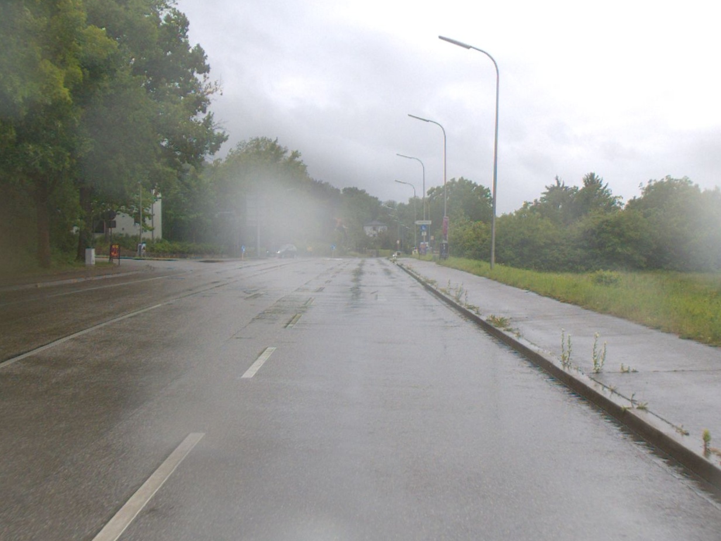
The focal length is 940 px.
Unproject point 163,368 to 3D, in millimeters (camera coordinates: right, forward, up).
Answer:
(-2333, 11292, -1097)

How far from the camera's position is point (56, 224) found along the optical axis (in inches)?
2149

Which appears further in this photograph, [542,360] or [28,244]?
[28,244]

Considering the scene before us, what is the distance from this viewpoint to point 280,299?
24.4m

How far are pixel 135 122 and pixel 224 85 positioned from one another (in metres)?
16.7

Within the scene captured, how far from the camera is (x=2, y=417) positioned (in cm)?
810

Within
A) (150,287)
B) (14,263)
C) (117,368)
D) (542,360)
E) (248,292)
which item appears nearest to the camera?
(117,368)

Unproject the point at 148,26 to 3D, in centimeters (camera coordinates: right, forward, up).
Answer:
(-941, 4186, 1035)

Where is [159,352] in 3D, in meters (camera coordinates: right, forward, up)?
(-2.69, 12.76, -1.04)

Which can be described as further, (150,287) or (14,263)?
(14,263)

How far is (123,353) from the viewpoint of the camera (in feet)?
41.6

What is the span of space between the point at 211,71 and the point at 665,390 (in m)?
48.9

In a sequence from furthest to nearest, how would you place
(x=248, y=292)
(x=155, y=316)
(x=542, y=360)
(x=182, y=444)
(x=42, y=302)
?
(x=248, y=292), (x=42, y=302), (x=155, y=316), (x=542, y=360), (x=182, y=444)

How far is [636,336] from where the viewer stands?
13540 mm

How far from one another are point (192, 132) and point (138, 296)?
83.7 ft

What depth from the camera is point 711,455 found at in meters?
6.39

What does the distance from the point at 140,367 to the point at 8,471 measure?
4.97 meters

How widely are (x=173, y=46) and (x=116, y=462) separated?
50236mm

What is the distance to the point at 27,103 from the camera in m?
22.4

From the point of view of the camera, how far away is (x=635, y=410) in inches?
319

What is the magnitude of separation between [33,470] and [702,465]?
14.7 feet

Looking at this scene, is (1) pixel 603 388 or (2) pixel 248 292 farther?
(2) pixel 248 292

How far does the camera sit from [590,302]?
62.9 ft
